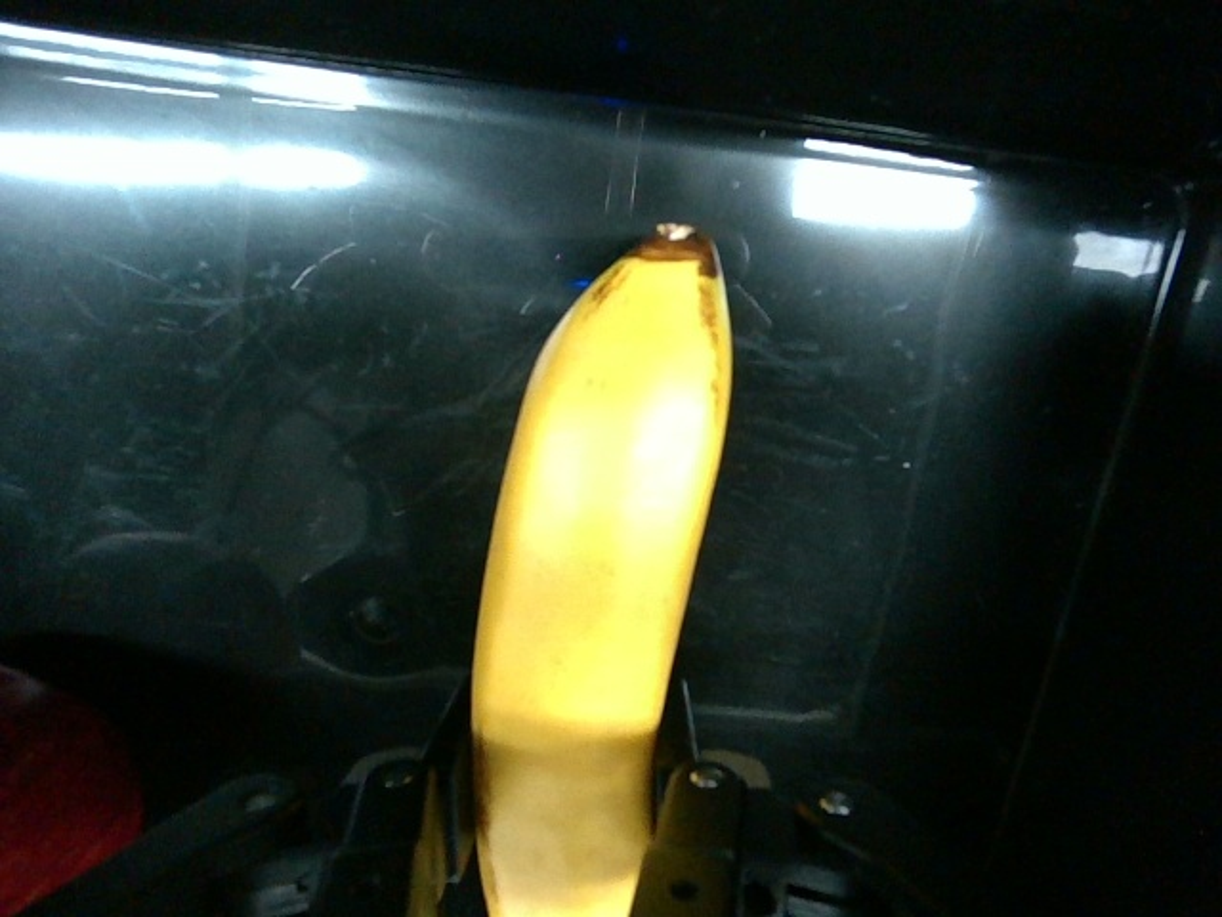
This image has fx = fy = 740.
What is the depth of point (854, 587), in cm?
15.7
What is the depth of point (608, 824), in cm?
12.2
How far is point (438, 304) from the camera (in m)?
0.142
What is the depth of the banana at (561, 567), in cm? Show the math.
True size ≈ 3.2 cm
Edge pixels: (489, 554), (690, 591)
Size in pixels = √((690 − 489)² + (591 − 554)²) = 204 px
Distance = focal length × true size ÷ size in pixels = 740 × 3.2 ÷ 204 = 11.6 cm
